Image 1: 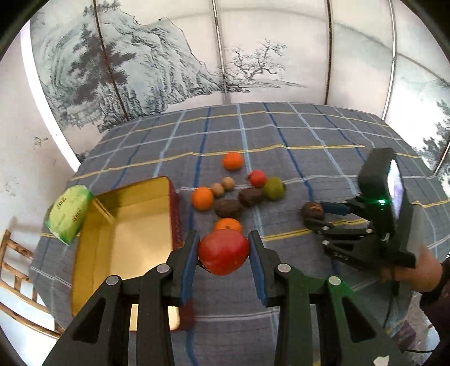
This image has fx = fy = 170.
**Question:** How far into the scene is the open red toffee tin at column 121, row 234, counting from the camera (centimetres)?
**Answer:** approximately 26.7 cm

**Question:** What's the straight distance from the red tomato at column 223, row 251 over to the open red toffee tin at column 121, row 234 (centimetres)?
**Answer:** approximately 25.5 cm

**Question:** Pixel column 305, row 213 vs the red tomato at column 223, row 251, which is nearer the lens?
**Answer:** the red tomato at column 223, row 251

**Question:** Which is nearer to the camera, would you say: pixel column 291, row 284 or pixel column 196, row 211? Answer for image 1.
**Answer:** pixel column 291, row 284

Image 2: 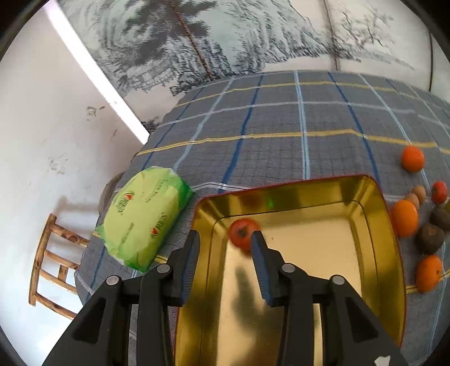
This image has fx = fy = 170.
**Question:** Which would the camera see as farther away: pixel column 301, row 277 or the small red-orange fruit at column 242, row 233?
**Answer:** the small red-orange fruit at column 242, row 233

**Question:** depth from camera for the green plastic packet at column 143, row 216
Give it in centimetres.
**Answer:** approximately 18.5 cm

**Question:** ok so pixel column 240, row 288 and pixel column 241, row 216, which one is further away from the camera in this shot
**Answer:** pixel column 241, row 216

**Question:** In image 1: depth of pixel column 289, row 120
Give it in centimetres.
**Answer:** approximately 48.1 cm

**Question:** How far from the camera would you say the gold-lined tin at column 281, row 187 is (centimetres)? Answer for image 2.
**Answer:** approximately 14.4 cm

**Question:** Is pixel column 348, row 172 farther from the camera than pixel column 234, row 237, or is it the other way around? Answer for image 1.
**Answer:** pixel column 348, row 172

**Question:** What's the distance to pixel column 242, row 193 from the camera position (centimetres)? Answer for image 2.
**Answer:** approximately 15.6 cm

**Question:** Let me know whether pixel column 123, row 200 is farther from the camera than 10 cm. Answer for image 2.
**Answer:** yes

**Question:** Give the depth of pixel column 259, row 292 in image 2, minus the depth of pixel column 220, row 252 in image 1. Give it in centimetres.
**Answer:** 4.6 cm

